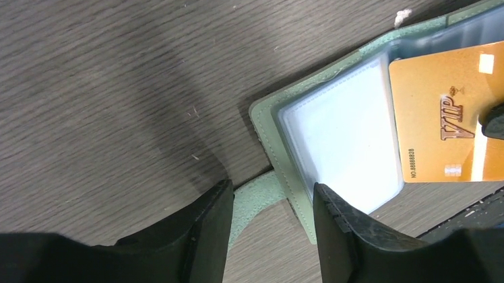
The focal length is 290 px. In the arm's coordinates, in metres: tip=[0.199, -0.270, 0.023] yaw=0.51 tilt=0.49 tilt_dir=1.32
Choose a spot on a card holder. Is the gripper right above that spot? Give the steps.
Card holder: at (321, 137)
Where the gripper would land: (265, 178)
Gap right in the image ≈ 0.027 m
Gap up in the image ≈ 0.024 m
Image right, in the arm's axes = (cos(yaw), sin(yaw)) = (cos(0.51), sin(0.51)) = (0.873, 0.488)
Image up, in the arm's axes = (-sin(yaw), cos(yaw)) = (-0.488, 0.873)
Move = gap right × image right + gap up × image up = 0.027 × (0.873, 0.488) + 0.024 × (-0.488, 0.873) = (0.012, 0.034) m
Target = tip + move = (0.199, -0.270) + (0.012, 0.034) = (0.211, -0.236) m
Distance to move = √(0.012² + 0.034²) = 0.036 m
Lined up (within 0.02 m)? 0.036 ≥ 0.02, so no
